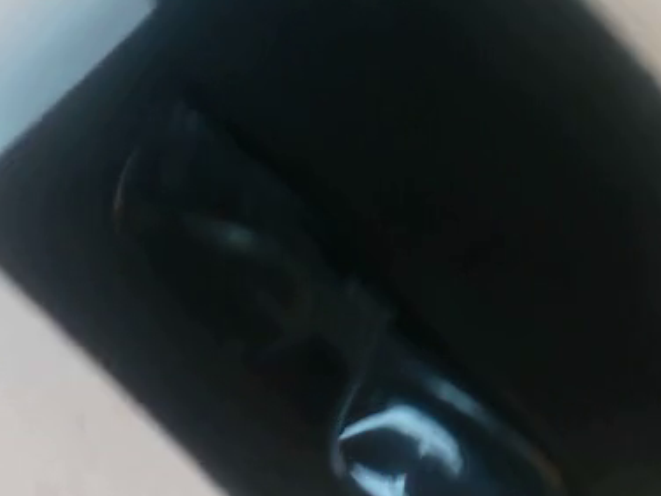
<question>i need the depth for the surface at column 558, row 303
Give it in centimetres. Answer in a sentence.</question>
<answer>The z-distance from the camera to the surface at column 558, row 303 is 25.2 cm.</answer>
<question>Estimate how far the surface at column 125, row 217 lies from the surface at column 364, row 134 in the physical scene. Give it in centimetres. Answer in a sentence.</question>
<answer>The 3D distance between the surface at column 364, row 134 and the surface at column 125, row 217 comes to 6.1 cm.</answer>
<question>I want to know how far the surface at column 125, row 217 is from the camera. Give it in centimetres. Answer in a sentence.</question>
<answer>The camera is separated from the surface at column 125, row 217 by 26.0 cm.</answer>
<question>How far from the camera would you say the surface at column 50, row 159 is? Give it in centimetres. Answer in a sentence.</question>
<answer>The z-distance from the camera to the surface at column 50, row 159 is 26.1 cm.</answer>
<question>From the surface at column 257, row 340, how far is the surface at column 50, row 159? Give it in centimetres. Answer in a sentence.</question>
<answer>distance from the surface at column 257, row 340 to the surface at column 50, row 159 is roughly 6.6 cm</answer>
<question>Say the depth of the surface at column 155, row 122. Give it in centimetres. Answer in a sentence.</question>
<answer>The camera's distance to the surface at column 155, row 122 comes out to 25.8 cm.</answer>
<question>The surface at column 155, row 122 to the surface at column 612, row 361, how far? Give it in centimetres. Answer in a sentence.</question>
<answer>The surface at column 612, row 361 lies at a distance from the surface at column 155, row 122 of about 12.4 cm.</answer>
